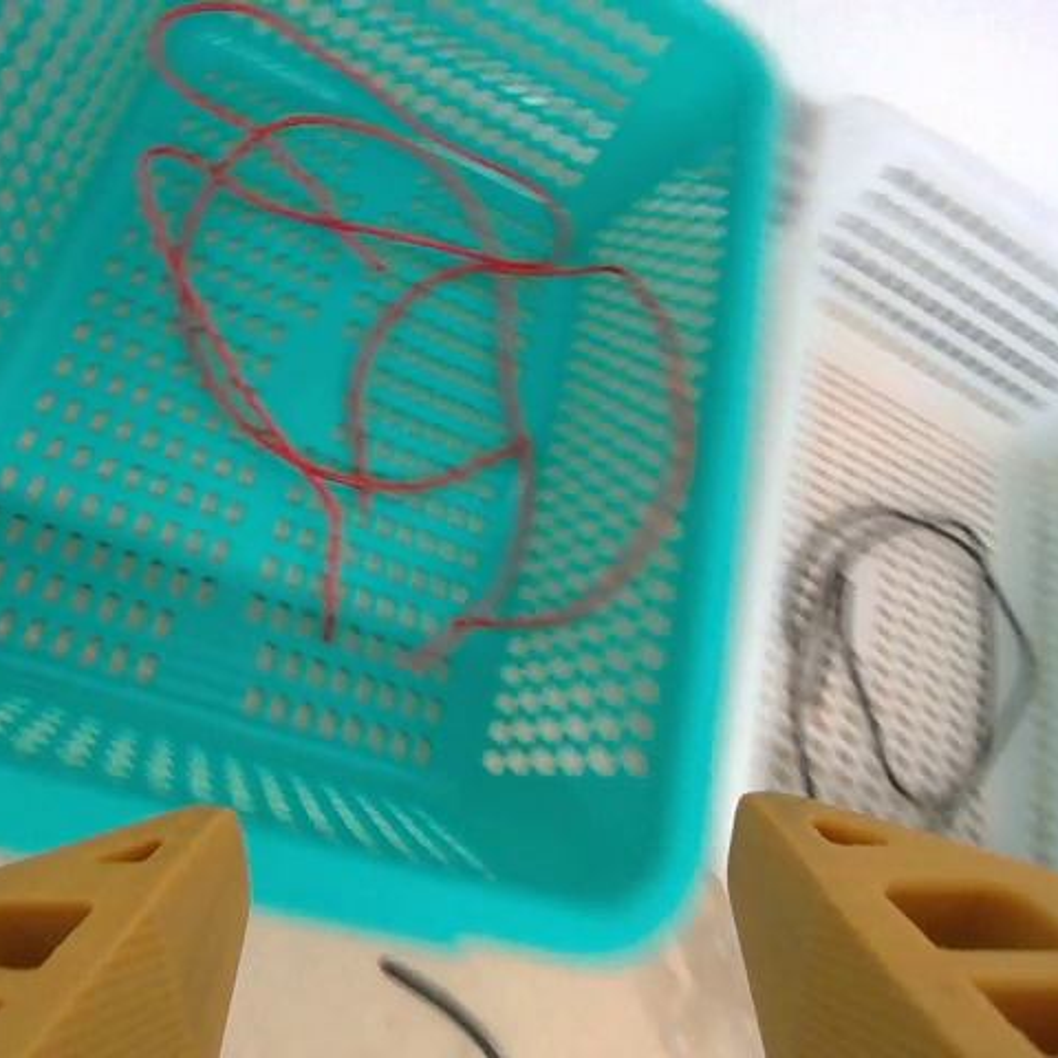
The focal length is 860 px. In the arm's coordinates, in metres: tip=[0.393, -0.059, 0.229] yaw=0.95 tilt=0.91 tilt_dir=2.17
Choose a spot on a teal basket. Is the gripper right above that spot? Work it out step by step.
Teal basket: at (373, 880)
Going straight down, the gripper lands at: (279, 849)
Error right in the picture ~ 0.021 m
Error up in the picture ~ -0.007 m
Picture right, in the arm's axes = (cos(yaw), sin(yaw)) = (cos(0.95), sin(0.95)) = (0.582, 0.813)
Picture up, in the arm's axes = (-sin(yaw), cos(yaw)) = (-0.813, 0.582)
Move = error right * picture right + error up * picture up = 0.021 * (0.582, 0.813) + (-0.007) * (-0.813, 0.582) = (0.018, 0.013) m
New position = tip + move = (0.393, -0.059) + (0.018, 0.013) = (0.411, -0.046) m
Distance to move = sqrt(0.018**2 + 0.013**2) = 0.022 m
Lined up (within 0.02 m)? 0.022 >= 0.02, so no
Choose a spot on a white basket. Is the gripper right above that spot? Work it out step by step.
White basket: at (924, 287)
Going straight down, the gripper lands at: (279, 849)
Error right in the picture ~ 0.302 m
Error up in the picture ~ 0.265 m
Picture right, in the arm's axes = (cos(yaw), sin(yaw)) = (cos(0.95), sin(0.95)) = (0.582, 0.813)
Picture up, in the arm's axes = (-sin(yaw), cos(yaw)) = (-0.813, 0.582)
Move = error right * picture right + error up * picture up = 0.302 * (0.582, 0.813) + 0.265 * (-0.813, 0.582) = (-0.040, 0.400) m
New position = tip + move = (0.393, -0.059) + (-0.040, 0.400) = (0.353, 0.341) m
Distance to move = sqrt((-0.040)**2 + 0.400**2) = 0.402 m
Lined up (within 0.02 m)? 0.402 >= 0.02, so no
